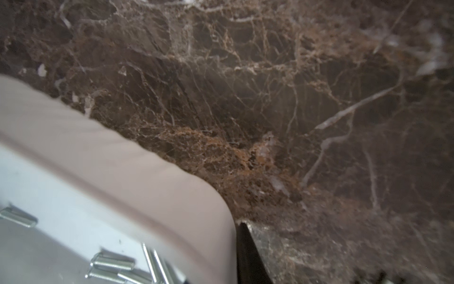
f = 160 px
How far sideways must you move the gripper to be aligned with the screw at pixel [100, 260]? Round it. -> 4 inches left, approximately.
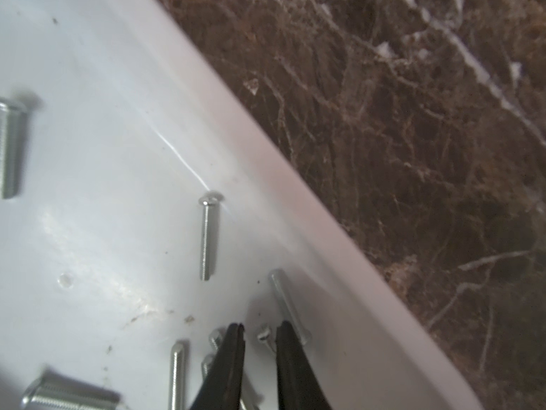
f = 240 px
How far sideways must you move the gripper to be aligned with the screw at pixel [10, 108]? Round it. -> 4 inches left, approximately.
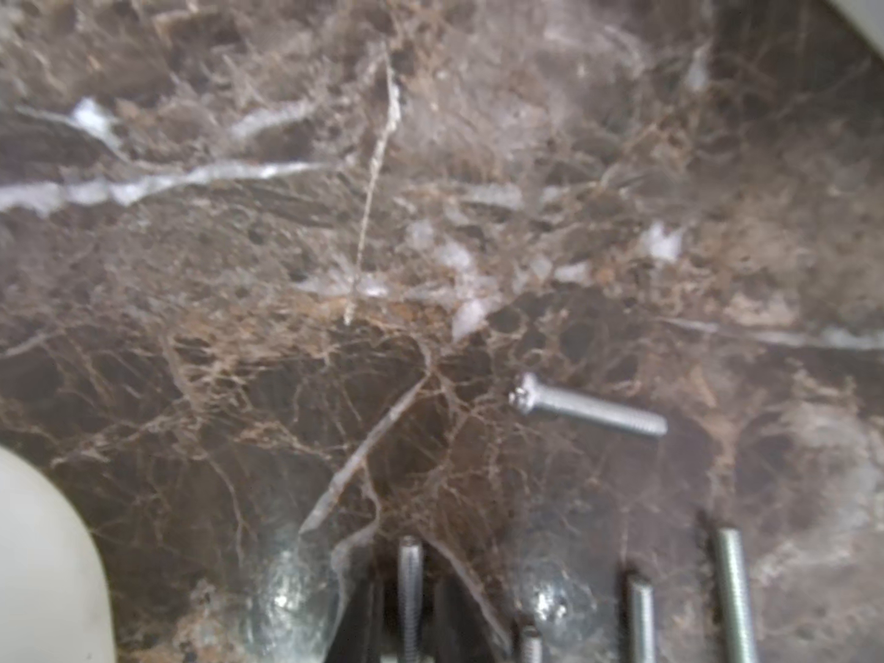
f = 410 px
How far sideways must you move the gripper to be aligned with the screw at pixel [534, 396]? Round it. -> 1 inch right, approximately.
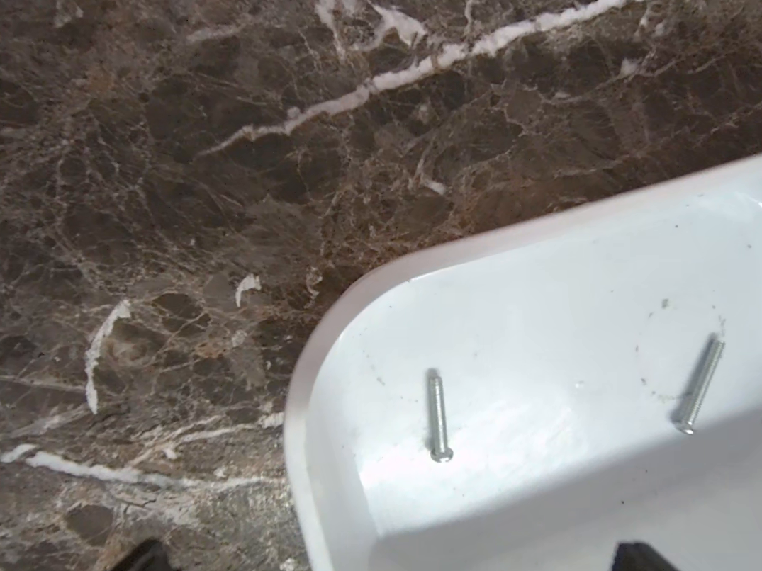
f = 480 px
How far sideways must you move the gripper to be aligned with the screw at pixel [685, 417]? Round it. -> 5 inches right, approximately.
